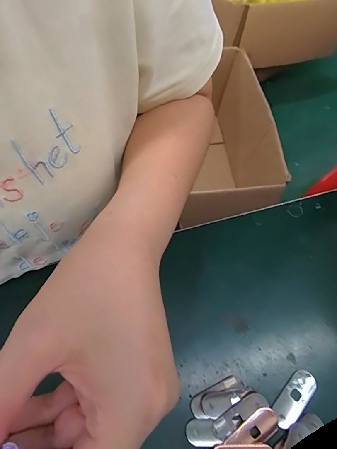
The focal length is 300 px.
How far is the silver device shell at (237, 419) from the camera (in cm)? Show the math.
Edge pixels: (215, 432), (263, 396)
Actual span ≈ 4.9 cm
Span in the image = sqrt((263 - 215)^2 + (432 - 396)^2) = 60 px
Depth = focal length * actual span / span in the image = 300 * 4.9 / 60 = 24.5 cm
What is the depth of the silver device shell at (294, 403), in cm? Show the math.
Edge pixels: (311, 374), (278, 426)
Actual span ≈ 5.1 cm
Span in the image = sqrt((311 - 278)^2 + (426 - 374)^2) = 62 px
Depth = focal length * actual span / span in the image = 300 * 5.1 / 62 = 24.7 cm
